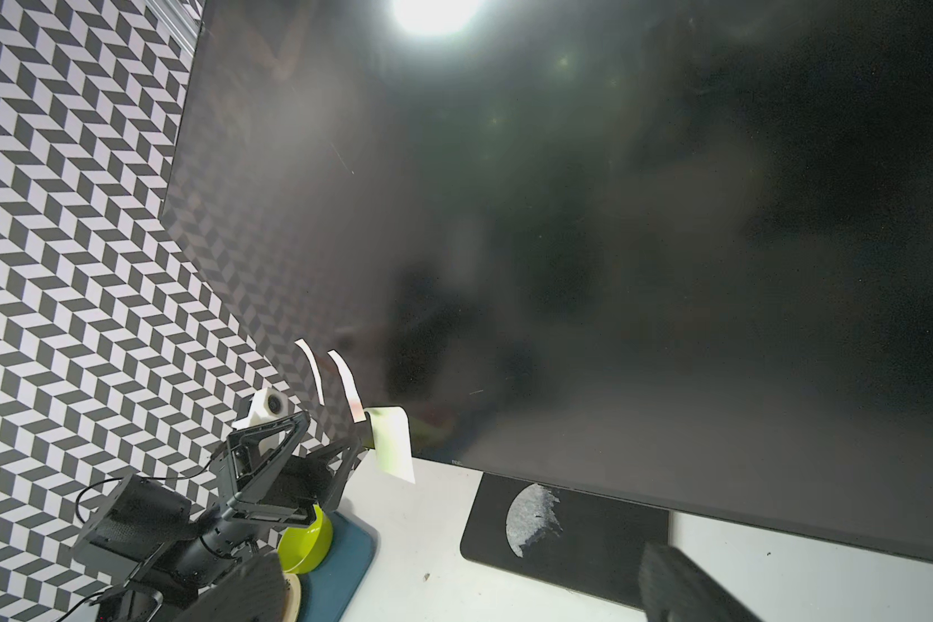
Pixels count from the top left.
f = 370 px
After a 90 mm push forward along its pointing axis, is the end effector still shy of the pale green sticky note at (x=390, y=422)? Yes or no?
=> yes
Relative to my fingertips, how far to the side is the pale green sticky note at (x=390, y=422) in mm?
=> 36 mm left
